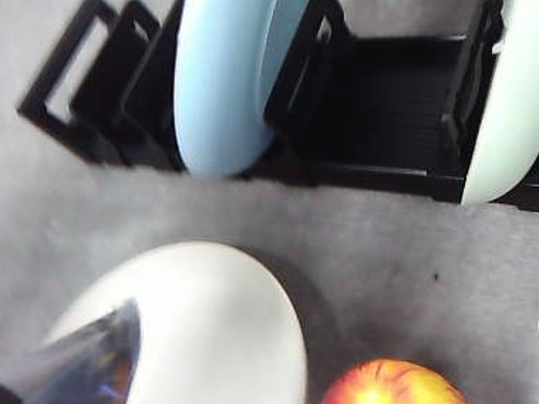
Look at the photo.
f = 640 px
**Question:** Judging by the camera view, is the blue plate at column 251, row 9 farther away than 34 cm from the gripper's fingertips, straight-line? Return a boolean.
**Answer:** false

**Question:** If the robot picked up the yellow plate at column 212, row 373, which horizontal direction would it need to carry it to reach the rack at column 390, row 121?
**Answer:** right

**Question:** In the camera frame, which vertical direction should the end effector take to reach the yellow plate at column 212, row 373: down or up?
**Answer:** down

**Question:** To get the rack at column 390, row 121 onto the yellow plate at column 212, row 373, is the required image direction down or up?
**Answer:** down

